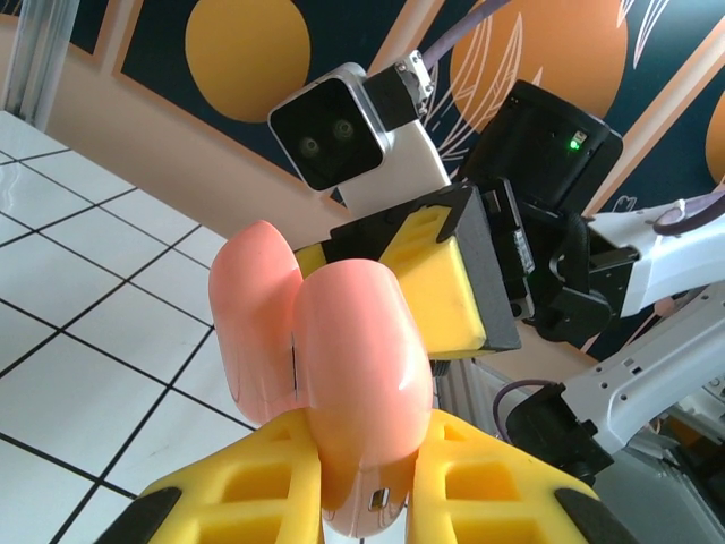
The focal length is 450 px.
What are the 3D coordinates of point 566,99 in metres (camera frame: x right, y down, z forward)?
(0.284, -0.241, 0.611)

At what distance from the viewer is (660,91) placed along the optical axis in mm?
598

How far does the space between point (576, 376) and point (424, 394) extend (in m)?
0.418

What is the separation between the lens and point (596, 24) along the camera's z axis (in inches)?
22.57

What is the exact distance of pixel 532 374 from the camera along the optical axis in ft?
2.536

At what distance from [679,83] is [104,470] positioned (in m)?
0.772

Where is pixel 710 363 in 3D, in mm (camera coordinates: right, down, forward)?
(290, 73, 367)

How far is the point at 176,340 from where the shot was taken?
0.433m

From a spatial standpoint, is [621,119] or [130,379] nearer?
[130,379]

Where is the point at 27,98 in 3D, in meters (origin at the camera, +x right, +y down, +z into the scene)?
(-0.481, -0.255, 0.642)

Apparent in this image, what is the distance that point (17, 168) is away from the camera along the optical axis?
0.513 m

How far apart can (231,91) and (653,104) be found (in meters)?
0.585

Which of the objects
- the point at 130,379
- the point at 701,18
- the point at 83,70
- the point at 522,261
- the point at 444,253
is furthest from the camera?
the point at 83,70

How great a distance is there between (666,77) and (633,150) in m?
0.096

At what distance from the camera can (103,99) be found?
656 mm

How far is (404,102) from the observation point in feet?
0.600

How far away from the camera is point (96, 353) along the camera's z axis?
37.3cm

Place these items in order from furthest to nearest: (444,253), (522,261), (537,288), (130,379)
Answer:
(130,379) → (537,288) → (522,261) → (444,253)

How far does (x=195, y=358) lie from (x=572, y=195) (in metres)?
0.353

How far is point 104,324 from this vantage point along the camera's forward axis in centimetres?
40.2

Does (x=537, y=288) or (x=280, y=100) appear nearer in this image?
(x=537, y=288)

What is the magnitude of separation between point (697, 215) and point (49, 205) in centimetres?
60.1

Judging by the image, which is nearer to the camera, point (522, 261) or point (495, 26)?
point (522, 261)
